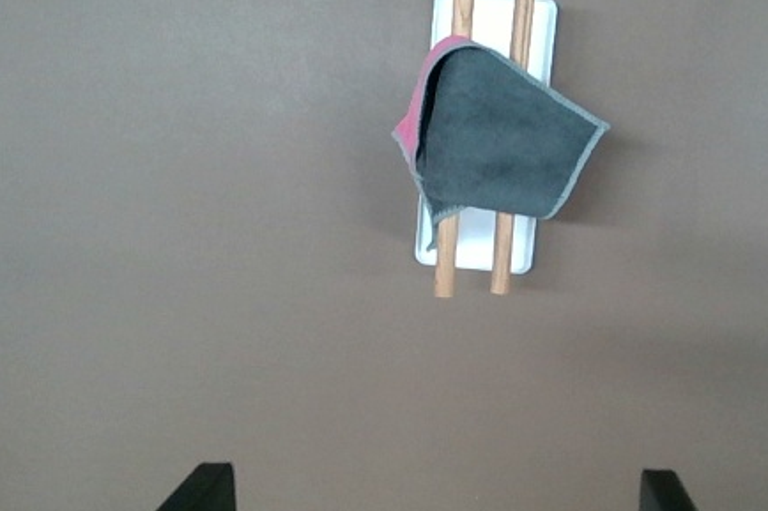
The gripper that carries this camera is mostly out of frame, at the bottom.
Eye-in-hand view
1. Before grasping, in my camera's picture, do I need to go up or down to point straight at the cloth at column 491, row 138?
Options: up | down
up
2. How far forward must the end effector still travel before its fingertips come level with the cloth at column 491, row 138?
Options: 15.0 centimeters | 32.6 centimeters | 6.9 centimeters
32.6 centimeters
3. Tell me the sideways distance I'd have to cover to line up with the cloth at column 491, row 138. (in centimeters)
1.5 centimeters to the right
